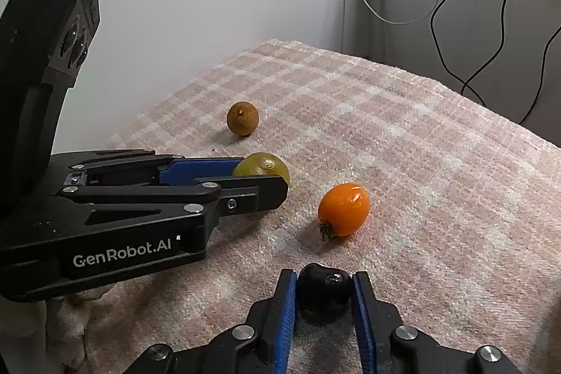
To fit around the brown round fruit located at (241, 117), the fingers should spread 3 cm.
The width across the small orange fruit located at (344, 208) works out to 3 cm.
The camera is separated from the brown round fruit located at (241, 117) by 20 cm.
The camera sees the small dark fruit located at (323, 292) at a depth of 11 cm.
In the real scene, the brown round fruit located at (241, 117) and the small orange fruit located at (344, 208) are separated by 11 cm, point to point.
